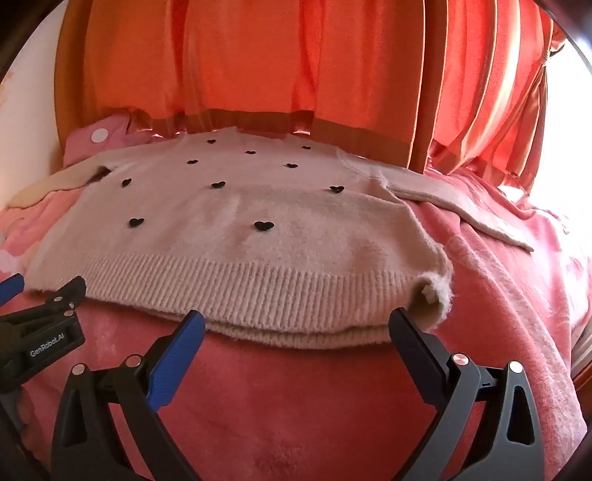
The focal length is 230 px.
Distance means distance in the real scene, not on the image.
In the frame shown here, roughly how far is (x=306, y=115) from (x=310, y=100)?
47 mm

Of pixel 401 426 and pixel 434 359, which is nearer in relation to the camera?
pixel 434 359

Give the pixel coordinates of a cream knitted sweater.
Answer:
[229,229]

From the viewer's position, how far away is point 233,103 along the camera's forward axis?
517 millimetres

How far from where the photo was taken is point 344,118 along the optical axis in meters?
0.492

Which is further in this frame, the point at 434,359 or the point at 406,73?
the point at 406,73

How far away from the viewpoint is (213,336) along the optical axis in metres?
0.147

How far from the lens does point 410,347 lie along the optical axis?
80mm

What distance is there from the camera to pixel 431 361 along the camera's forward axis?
0.064 meters

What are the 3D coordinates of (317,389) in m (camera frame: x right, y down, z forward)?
(0.015, 0.092, 0.129)

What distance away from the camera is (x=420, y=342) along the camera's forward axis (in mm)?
75

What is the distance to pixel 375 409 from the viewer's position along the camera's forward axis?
0.120 m

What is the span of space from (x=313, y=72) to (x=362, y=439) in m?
0.683

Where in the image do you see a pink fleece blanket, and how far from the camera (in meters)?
(315, 407), 0.120 meters

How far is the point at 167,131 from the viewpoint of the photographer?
524 millimetres

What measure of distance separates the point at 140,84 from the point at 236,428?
71.3 centimetres

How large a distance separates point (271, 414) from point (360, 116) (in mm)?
583

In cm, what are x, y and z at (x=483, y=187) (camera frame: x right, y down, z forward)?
(67.5, -22.1, 58.9)
